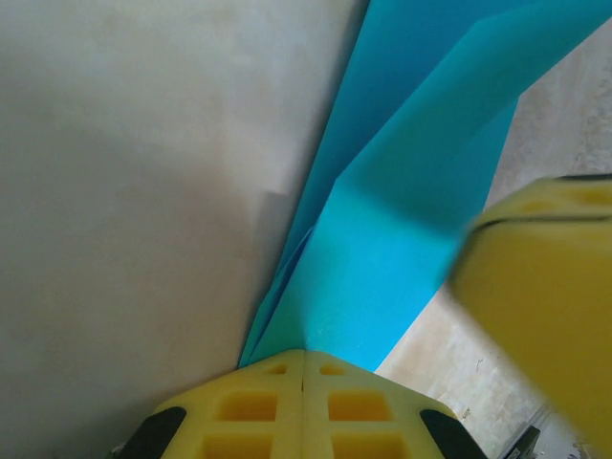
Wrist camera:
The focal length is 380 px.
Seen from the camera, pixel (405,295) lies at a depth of 0.118 m.
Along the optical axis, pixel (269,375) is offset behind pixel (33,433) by 0.021 m.
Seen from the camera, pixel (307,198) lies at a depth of 0.078 m.
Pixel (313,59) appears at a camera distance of 0.070 m.
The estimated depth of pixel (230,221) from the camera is 0.069 m.
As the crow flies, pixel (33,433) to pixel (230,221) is 0.044 m.
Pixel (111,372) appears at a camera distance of 0.062 m.
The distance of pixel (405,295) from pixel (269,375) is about 0.058 m.
